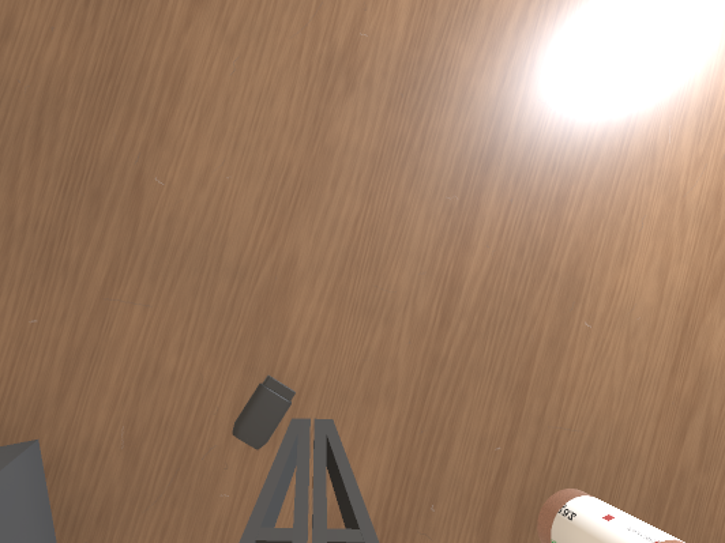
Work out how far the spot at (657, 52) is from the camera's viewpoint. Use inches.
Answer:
16.2 inches
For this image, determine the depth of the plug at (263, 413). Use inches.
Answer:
12.3 inches
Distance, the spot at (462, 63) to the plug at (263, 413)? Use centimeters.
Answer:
25.3 centimeters
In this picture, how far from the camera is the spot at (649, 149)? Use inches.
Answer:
16.0 inches
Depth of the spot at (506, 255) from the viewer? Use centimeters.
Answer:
37.3 centimeters
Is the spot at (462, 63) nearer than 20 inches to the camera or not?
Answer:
yes
